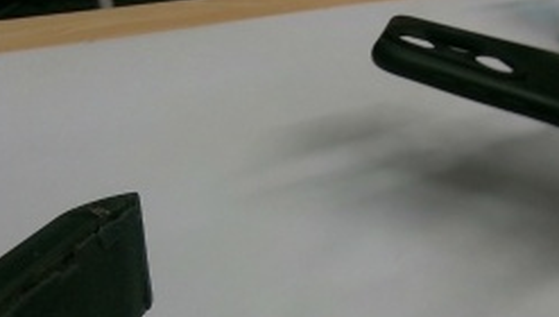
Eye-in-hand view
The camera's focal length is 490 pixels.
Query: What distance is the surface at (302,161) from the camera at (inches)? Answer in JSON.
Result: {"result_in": 11.4}
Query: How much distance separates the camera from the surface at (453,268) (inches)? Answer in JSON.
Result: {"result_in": 9.1}
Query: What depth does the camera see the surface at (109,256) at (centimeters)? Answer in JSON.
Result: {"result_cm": 8.0}
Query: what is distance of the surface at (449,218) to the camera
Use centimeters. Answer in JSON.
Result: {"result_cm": 25.6}
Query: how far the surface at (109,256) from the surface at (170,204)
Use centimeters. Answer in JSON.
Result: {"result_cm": 18.3}
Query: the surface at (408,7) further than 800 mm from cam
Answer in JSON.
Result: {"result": false}
